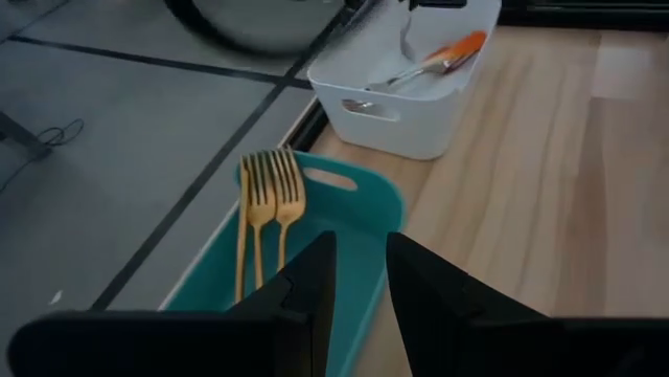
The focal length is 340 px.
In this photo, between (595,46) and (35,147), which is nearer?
(595,46)

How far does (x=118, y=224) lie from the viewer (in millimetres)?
1539

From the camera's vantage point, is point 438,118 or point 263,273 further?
point 438,118

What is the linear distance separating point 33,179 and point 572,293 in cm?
251.0

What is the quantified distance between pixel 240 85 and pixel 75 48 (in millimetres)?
2023

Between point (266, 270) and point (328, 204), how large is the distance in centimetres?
7.2

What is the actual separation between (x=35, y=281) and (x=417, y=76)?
5.972 ft

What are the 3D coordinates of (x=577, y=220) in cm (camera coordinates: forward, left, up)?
(26.2, -18.8, -2.2)

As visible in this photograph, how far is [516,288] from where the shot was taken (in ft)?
0.796

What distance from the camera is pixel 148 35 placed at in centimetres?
274.0

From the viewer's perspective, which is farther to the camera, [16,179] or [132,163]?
[16,179]

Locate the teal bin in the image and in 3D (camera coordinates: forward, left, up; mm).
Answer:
(365, 209), at (259, -22, -14)

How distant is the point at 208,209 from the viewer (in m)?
1.475

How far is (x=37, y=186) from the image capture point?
184.9cm

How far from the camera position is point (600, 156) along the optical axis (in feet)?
0.948

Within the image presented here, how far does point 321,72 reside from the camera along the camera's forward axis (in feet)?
1.082

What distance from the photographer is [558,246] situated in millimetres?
253

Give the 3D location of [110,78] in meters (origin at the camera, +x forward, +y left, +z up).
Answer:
(2.437, 1.646, 0.826)
